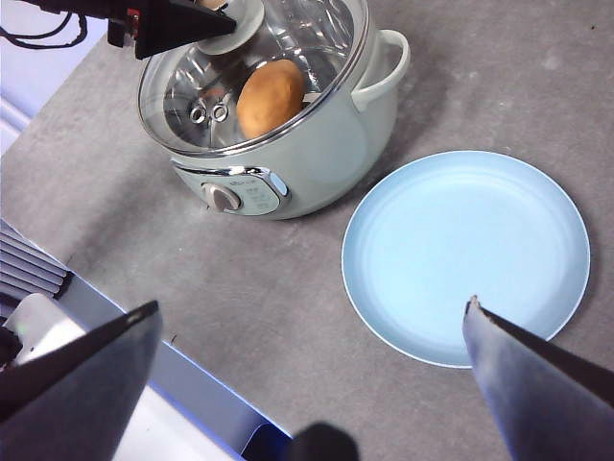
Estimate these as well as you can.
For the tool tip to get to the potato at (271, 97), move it 4.2 cm to the left, 3.9 cm up and 32.8 cm forward.
